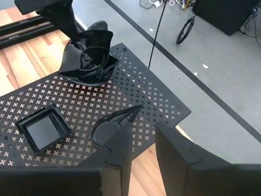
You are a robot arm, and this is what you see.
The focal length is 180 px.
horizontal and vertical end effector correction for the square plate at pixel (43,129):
Left by 5.6 inches, down by 3.2 inches.
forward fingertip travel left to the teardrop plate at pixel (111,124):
6.2 inches.
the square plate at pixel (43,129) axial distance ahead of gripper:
5.5 inches.
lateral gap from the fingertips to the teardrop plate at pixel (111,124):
Left by 1.5 inches.
